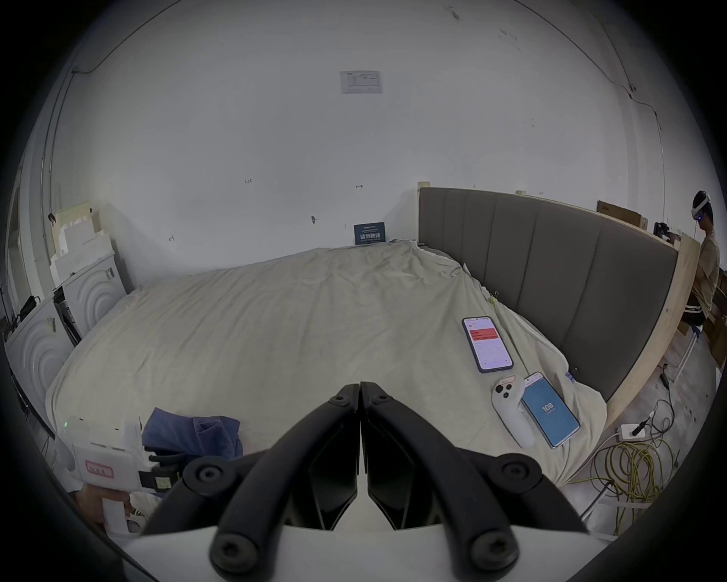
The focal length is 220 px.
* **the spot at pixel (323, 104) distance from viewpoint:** 84cm
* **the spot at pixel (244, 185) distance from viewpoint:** 97cm
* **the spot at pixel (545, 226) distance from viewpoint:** 33cm
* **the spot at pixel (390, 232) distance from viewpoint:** 122cm
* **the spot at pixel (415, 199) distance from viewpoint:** 115cm
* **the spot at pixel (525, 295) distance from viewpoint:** 42cm
